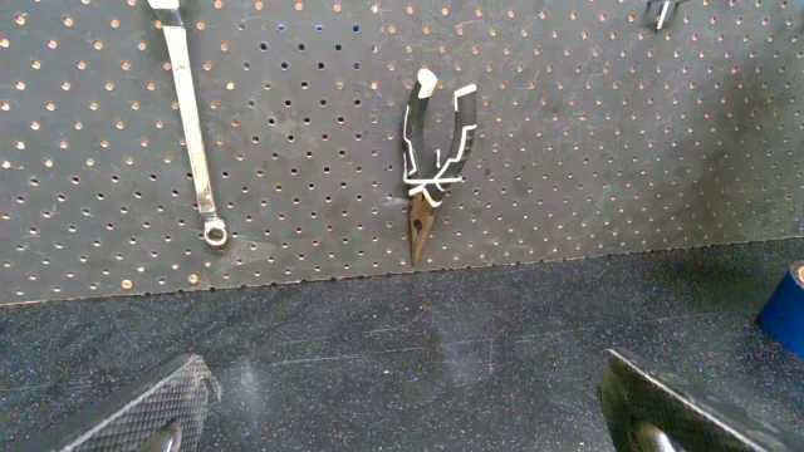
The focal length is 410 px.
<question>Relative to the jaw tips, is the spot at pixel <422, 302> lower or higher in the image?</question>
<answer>The spot at pixel <422, 302> is higher in the image.</answer>
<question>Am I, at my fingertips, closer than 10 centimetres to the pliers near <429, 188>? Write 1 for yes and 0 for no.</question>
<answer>0</answer>
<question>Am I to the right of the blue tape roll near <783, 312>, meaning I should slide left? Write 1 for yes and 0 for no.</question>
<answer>0</answer>
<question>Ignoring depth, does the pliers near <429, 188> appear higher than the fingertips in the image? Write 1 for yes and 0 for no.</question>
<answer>1.</answer>
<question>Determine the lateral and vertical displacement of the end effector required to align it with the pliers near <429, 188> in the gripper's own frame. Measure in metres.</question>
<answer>In the end effector's frame, pointing the fingers straight at the pliers near <429, 188> calls for a shift of 0.013 metres to the right and 0.043 metres down.</answer>
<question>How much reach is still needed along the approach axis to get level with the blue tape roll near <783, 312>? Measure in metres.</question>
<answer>0.207 metres ahead.</answer>
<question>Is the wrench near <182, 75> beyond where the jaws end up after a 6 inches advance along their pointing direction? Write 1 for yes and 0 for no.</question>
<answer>1</answer>
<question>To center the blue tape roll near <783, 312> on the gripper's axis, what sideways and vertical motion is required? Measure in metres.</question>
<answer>It's 0.298 metres to the right and 0.130 metres down.</answer>
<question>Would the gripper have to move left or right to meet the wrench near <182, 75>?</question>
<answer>I'm going with left.</answer>
